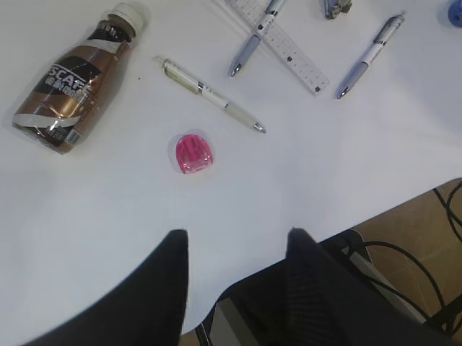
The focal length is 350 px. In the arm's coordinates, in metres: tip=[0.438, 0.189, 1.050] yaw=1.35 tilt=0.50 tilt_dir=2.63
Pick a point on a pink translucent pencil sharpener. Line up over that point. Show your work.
Pink translucent pencil sharpener: at (195, 156)
Going straight down, the gripper lands at: (195, 216)
Offset right in the picture ~ -0.002 m
Offset up in the picture ~ 0.065 m
Picture right, in the arm's axes = (cos(yaw), sin(yaw)) = (cos(1.35), sin(1.35)) = (0.219, 0.976)
Picture up, in the arm's axes = (-sin(yaw), cos(yaw)) = (-0.976, 0.219)
Move = offset right * picture right + offset up * picture up = -0.002 * (0.219, 0.976) + 0.065 * (-0.976, 0.219) = (-0.064, 0.012) m
New position = tip + move = (0.438, 0.189) + (-0.064, 0.012) = (0.374, 0.201) m
Length of the move = sqrt((-0.064)**2 + 0.012**2) = 0.065 m
Lined up before moving (within 0.02 m)? 0.065 >= 0.02, so no
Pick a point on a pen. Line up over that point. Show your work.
Pen: at (174, 71)
Going straight down, the gripper lands at: (195, 216)
Offset right in the picture ~ -0.027 m
Offset up in the picture ~ 0.161 m
Picture right, in the arm's axes = (cos(yaw), sin(yaw)) = (cos(1.35), sin(1.35)) = (0.219, 0.976)
Picture up, in the arm's axes = (-sin(yaw), cos(yaw)) = (-0.976, 0.219)
Move = offset right * picture right + offset up * picture up = -0.027 * (0.219, 0.976) + 0.161 * (-0.976, 0.219) = (-0.163, 0.009) m
New position = tip + move = (0.438, 0.189) + (-0.163, 0.009) = (0.275, 0.198) m
Length of the move = sqrt((-0.163)**2 + 0.009**2) = 0.163 m
Lined up before moving (within 0.02 m)? 0.163 >= 0.02, so no
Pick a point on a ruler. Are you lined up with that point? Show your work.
Ruler: at (294, 58)
Going straight down, the gripper lands at: (195, 216)
Offset right in the picture ~ 0.113 m
Offset up in the picture ~ 0.189 m
Picture right, in the arm's axes = (cos(yaw), sin(yaw)) = (cos(1.35), sin(1.35)) = (0.219, 0.976)
Picture up, in the arm's axes = (-sin(yaw), cos(yaw)) = (-0.976, 0.219)
Move = offset right * picture right + offset up * picture up = 0.113 * (0.219, 0.976) + 0.189 * (-0.976, 0.219) = (-0.160, 0.152) m
New position = tip + move = (0.438, 0.189) + (-0.160, 0.152) = (0.278, 0.341) m
Length of the move = sqrt((-0.160)**2 + 0.152**2) = 0.221 m
Lined up (within 0.02 m)? 0.221 >= 0.02, so no
